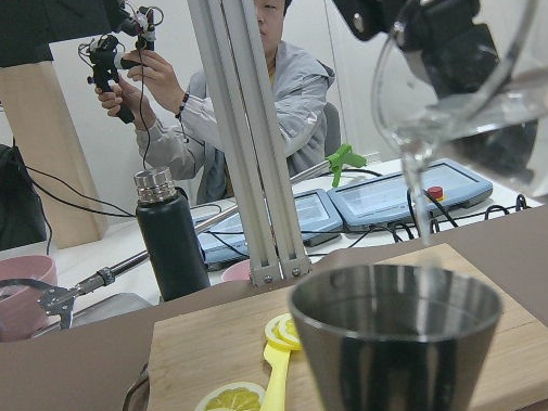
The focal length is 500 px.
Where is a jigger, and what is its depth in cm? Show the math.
Position in the image: (397, 386)
Edge pixels: (308, 360), (483, 360)
Size in pixels = 483 - 308 = 175 px
Physical size ≈ 3.9 cm
Depth = focal length * physical size / size in pixels = 500 * 3.9 / 175 = 11.1 cm
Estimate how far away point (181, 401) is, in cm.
39.6
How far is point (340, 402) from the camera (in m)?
0.11
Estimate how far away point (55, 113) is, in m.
1.04
